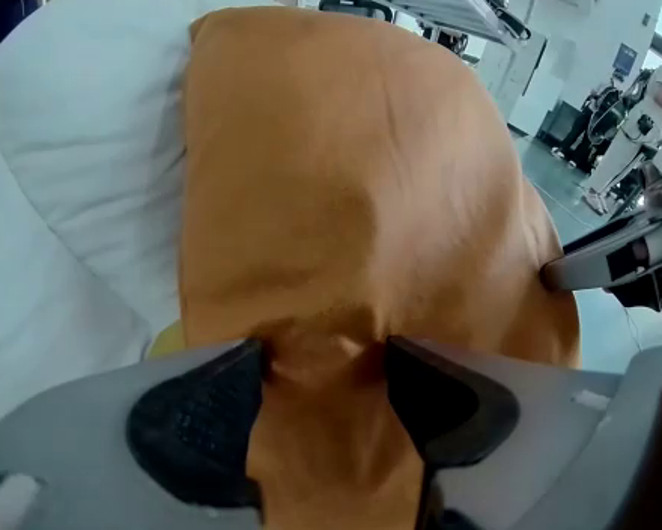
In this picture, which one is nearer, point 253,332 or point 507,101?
point 253,332

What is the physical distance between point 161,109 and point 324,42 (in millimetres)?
148

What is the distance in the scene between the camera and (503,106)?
252.6 cm

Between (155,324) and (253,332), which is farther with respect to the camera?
(155,324)

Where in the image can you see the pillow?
[348,181]

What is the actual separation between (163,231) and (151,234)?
0.011 m

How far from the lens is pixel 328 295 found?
97 millimetres

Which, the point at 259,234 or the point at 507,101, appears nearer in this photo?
the point at 259,234

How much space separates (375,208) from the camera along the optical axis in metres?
0.097

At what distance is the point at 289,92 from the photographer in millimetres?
104

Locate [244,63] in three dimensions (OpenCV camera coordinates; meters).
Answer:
(-0.056, -0.129, 0.107)

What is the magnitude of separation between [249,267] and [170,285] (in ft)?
0.504

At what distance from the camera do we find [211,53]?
0.347 ft

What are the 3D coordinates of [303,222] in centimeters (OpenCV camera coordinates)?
(-1.2, -1.9, 10.0)

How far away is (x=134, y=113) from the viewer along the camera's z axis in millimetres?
125

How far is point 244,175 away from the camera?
0.100m

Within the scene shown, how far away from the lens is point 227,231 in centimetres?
10.2

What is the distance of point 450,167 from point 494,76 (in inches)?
167.22
